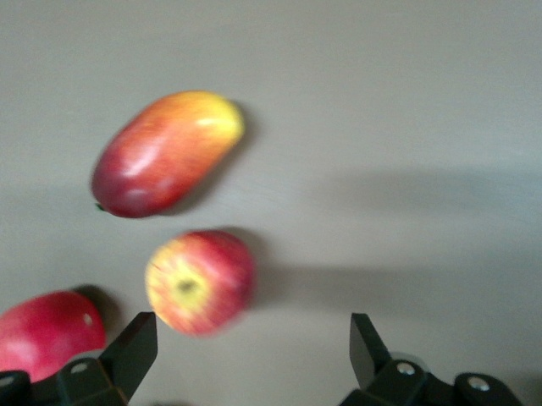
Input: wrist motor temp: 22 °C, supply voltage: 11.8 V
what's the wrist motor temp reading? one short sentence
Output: The wrist motor temp is 22 °C.
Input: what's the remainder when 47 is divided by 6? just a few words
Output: remainder of 5
Input: Which has more distance from the camera: the spot at <41, 190> or the spot at <401, 123>?
Output: the spot at <41, 190>
Input: How far does the camera sit from the oval red-yellow mango near <165, 151>?
Output: 217 mm
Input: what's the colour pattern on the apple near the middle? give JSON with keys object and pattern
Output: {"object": "apple", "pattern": "red with a yellow patch around the dimple"}
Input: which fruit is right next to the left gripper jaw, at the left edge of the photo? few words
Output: the plain pinkish-red one
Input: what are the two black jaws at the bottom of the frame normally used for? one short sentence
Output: They are used to grip and pick up objects.
